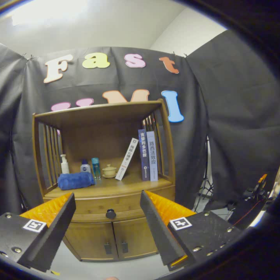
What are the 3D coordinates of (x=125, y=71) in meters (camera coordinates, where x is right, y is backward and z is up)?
(-0.087, -0.940, 0.678)

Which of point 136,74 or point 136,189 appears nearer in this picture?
point 136,189

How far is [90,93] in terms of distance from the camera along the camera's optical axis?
32.61 inches

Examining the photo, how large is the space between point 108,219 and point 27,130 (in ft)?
2.672

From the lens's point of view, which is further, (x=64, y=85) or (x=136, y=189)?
(x=64, y=85)

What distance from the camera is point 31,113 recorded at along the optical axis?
2.110 ft

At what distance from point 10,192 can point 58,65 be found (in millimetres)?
1217

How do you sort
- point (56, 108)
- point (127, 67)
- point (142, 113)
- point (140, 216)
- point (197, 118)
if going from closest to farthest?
point (140, 216) < point (142, 113) < point (56, 108) < point (127, 67) < point (197, 118)

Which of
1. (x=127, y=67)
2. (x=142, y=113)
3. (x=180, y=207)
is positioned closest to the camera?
(x=180, y=207)

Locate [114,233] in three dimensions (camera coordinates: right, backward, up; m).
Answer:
(-0.076, -0.403, -0.466)

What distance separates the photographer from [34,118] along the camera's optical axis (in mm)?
376

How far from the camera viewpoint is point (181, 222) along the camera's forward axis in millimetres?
71

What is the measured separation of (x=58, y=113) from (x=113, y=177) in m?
0.493

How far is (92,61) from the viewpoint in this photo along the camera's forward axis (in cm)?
86.2

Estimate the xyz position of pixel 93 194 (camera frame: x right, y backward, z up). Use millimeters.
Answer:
(-173, -431, -247)

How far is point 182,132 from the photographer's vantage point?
1.004 m

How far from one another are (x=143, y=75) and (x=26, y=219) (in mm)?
1196

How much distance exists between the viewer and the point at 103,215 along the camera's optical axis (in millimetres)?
410

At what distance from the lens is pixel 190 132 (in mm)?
1020

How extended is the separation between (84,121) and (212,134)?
3.705 ft

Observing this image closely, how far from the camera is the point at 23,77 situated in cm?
58.7

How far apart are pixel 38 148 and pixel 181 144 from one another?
95.2 centimetres

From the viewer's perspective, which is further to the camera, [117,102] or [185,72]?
[185,72]
